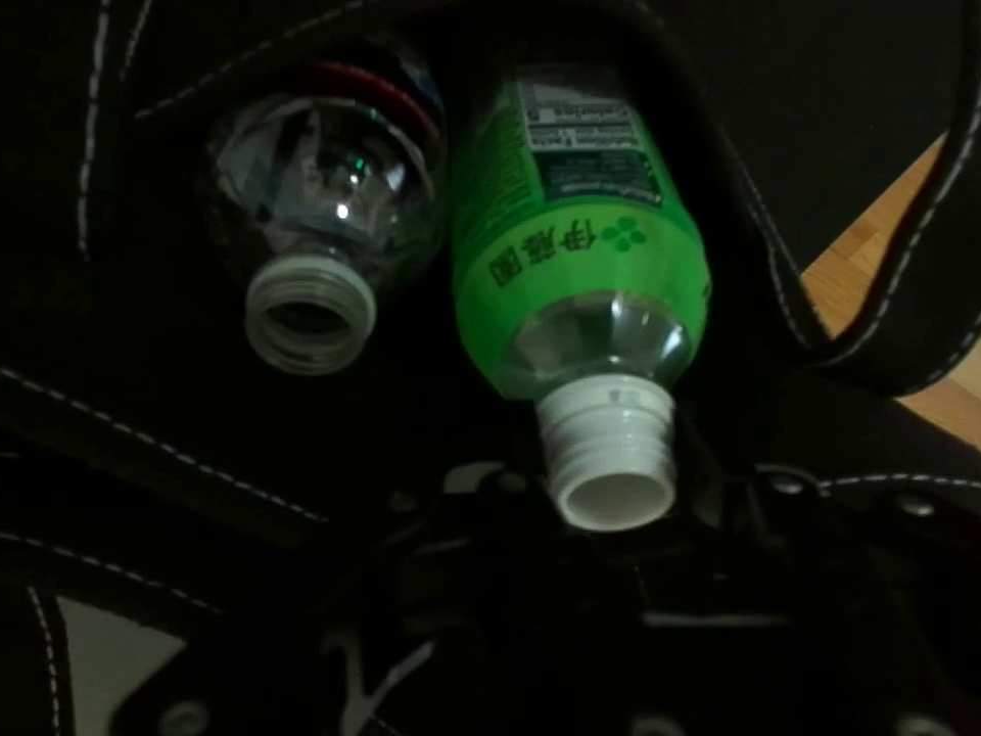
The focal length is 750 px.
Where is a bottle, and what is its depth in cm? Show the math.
Position in the image: (325, 156)
Edges: (290, 70), (377, 309)
Apparent size = sqrt((377 - 290)**2 + (309 - 70)**2) = 254 px
Actual size ~ 5.9 cm
Distance = focal length * actual size / apparent size = 750 * 5.9 / 254 = 17.4 cm
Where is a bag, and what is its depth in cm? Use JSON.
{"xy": [72, 504], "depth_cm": 16.6}
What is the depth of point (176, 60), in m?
0.16
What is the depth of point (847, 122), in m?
0.42
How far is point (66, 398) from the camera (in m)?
0.13
